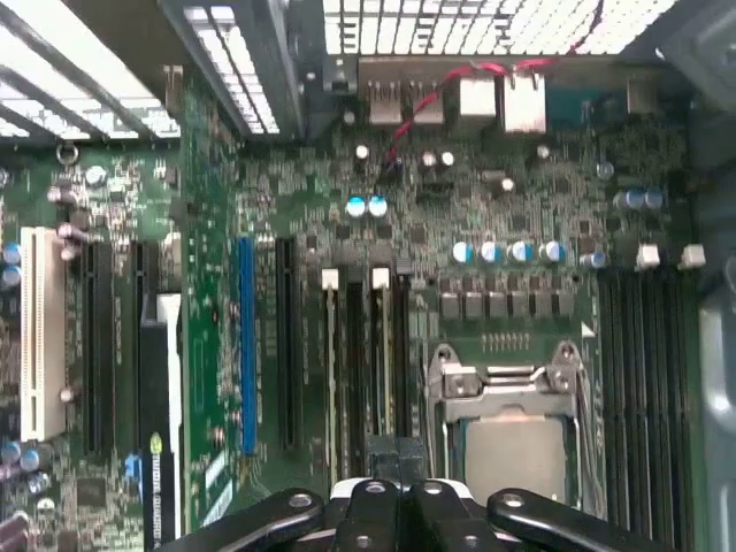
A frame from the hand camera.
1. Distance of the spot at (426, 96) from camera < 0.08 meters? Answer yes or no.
no
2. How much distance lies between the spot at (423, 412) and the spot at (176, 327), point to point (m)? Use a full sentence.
The estimated distance from the spot at (176, 327) to the spot at (423, 412) is 0.114 meters.
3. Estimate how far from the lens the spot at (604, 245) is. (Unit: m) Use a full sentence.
The z-distance from the camera to the spot at (604, 245) is 0.207 meters.
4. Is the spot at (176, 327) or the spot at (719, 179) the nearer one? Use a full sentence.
Comparing the spot at (176, 327) with the spot at (719, 179), the nearer to the camera is the spot at (176, 327).
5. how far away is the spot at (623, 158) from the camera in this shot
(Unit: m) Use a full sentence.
Along the camera's viewing axis, the spot at (623, 158) is 0.209 meters out.
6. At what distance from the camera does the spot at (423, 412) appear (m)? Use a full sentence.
From the lens, the spot at (423, 412) is about 0.199 meters away.
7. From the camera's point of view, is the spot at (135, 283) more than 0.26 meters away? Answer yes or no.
no
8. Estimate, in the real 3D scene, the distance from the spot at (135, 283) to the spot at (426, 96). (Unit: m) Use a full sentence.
The segment joining the spot at (135, 283) and the spot at (426, 96) has a length of 0.145 meters.
